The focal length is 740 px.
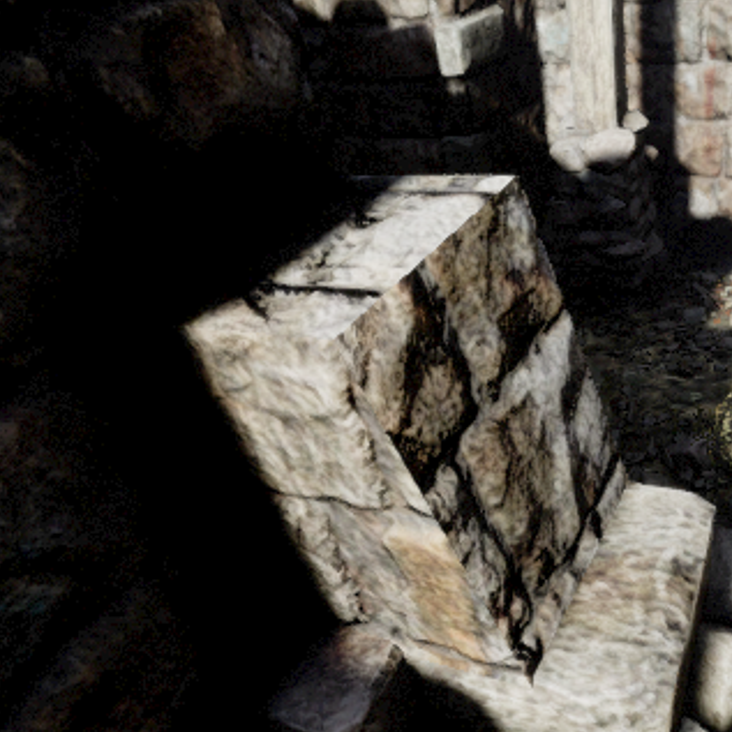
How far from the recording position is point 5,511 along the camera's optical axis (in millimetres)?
1392

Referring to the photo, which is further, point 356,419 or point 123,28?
point 123,28

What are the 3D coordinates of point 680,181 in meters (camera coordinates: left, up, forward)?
(-2.65, 1.52, 6.15)

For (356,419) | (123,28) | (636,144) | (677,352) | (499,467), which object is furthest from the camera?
(636,144)

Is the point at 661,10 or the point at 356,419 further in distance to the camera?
the point at 661,10

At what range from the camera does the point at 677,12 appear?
5.59 meters

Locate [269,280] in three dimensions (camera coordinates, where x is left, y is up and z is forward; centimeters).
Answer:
(19, 16, 165)

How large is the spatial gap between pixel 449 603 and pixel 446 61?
490 cm

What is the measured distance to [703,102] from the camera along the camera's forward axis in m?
5.74

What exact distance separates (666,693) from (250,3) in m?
1.83

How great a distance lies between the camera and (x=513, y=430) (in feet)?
5.69

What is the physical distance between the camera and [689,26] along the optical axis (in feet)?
18.3

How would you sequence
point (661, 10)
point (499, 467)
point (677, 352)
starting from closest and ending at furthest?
point (499, 467)
point (677, 352)
point (661, 10)

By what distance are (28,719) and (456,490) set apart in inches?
36.9

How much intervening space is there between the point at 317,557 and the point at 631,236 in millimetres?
4052

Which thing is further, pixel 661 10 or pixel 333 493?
pixel 661 10

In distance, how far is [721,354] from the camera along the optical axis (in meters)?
4.35

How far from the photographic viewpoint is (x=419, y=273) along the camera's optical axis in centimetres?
155

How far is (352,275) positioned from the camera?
62.0 inches

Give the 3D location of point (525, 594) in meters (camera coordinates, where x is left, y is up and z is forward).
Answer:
(-0.39, -0.56, 1.71)

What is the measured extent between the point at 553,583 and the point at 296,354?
35.7 inches

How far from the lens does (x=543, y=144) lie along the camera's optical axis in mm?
6779

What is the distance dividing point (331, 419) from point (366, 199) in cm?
67
